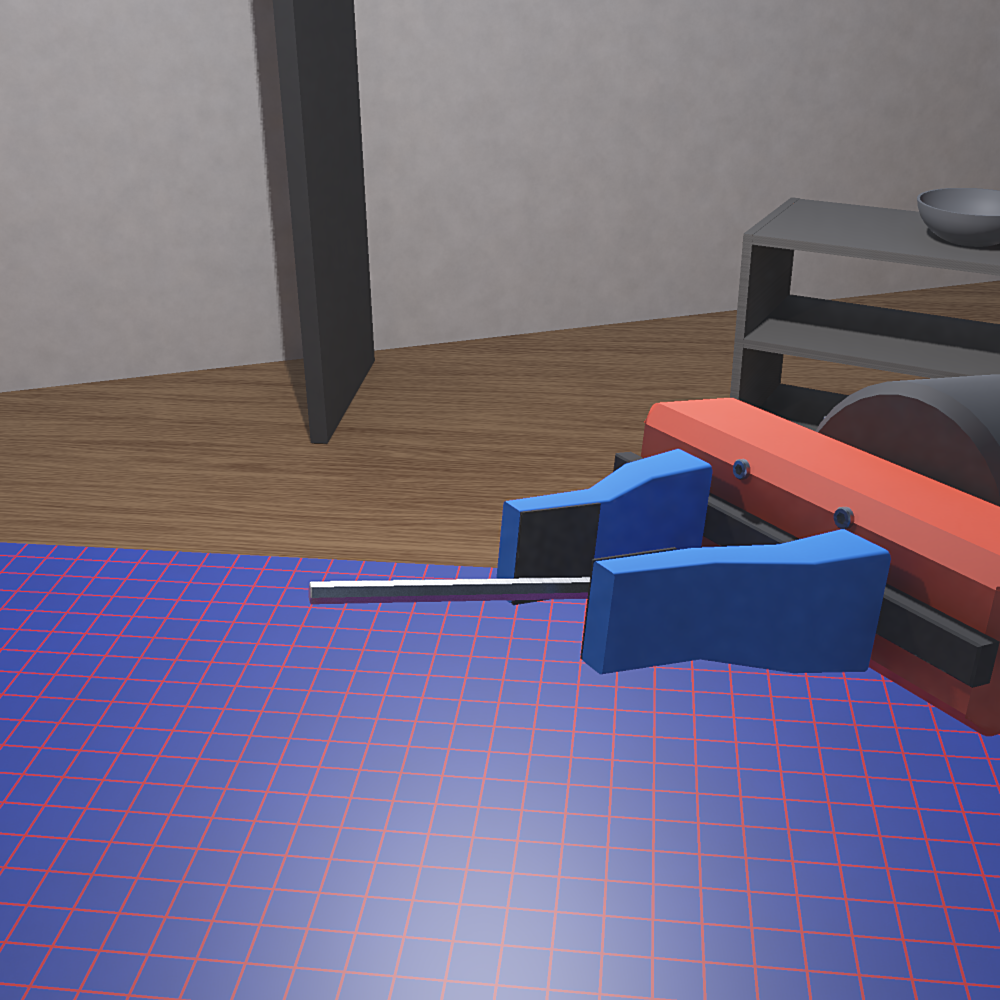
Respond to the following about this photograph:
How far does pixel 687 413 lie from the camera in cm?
32.3

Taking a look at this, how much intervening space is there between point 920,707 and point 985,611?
1.404 ft

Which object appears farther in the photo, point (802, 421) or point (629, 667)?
point (802, 421)

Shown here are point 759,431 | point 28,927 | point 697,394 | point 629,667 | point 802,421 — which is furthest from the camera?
point 697,394

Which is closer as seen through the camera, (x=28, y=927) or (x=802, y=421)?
(x=28, y=927)

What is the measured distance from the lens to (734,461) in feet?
0.985

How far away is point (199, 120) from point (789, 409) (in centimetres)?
167.8

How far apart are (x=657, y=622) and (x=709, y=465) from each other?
6.6 cm

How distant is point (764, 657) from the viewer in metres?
0.252

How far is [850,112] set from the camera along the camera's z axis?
3260 mm

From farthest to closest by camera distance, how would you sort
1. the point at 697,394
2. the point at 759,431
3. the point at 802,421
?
1. the point at 697,394
2. the point at 802,421
3. the point at 759,431

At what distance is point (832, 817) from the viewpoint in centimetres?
56.8

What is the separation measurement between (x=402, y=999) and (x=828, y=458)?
11.72 inches

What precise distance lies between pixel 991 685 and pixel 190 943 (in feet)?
1.222

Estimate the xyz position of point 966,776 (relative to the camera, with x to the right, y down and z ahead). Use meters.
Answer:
(0.223, 0.132, 0.592)

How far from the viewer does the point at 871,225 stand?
1.576 metres

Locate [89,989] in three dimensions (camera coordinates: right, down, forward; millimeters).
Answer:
(-160, 191, 485)

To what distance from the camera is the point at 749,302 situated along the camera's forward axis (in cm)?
159.1

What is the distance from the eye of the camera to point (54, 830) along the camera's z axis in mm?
564

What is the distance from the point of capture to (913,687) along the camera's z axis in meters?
0.259

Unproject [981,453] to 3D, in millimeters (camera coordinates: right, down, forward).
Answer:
(108, -10, 279)

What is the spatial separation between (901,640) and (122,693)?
1.639 ft
